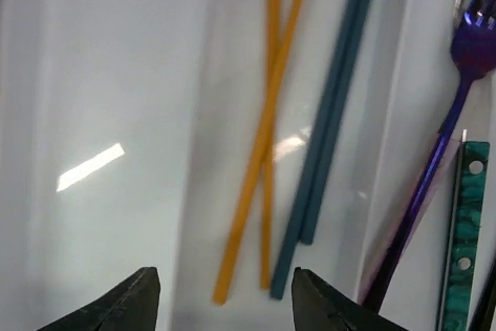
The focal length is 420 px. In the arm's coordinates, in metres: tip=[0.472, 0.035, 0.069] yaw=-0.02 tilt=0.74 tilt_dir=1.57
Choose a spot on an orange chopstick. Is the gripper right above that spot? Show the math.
Orange chopstick: pixel (220, 294)
Spot straight below the gripper: (226, 248)
Offset right in the image ~ -0.003 m
Offset up in the image ~ -0.024 m
Image right, in the arm's axes = (cos(yaw), sin(yaw)) = (cos(-0.02), sin(-0.02)) = (1.000, -0.020)
Image up, in the arm's axes = (-sin(yaw), cos(yaw)) = (0.020, 1.000)
Move = offset right * image right + offset up * image up = -0.003 * (1.000, -0.020) + (-0.024) * (0.020, 1.000) = (-0.003, -0.024) m
New position = tip + move = (0.472, 0.035) + (-0.003, -0.024) = (0.469, 0.011) m
Length of the move = sqrt((-0.003)**2 + (-0.024)**2) = 0.024 m
Lined up (within 0.02 m)? 0.024 >= 0.02, so no
